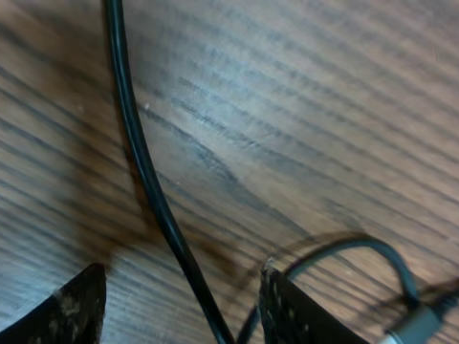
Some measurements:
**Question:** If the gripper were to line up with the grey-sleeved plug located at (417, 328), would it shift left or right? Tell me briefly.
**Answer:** Right, that's it.

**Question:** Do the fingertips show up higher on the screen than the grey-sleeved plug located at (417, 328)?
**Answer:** Yes.

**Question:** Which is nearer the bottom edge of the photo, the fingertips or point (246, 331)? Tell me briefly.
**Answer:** Point (246, 331) is closer to the bottom edge than the fingertips.

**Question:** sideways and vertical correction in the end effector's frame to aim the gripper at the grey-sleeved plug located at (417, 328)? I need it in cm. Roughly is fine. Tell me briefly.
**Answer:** You'd move 10 cm to the right and 4 cm down.

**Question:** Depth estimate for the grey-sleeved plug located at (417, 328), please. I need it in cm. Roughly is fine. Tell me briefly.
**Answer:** I'd say 13 cm.

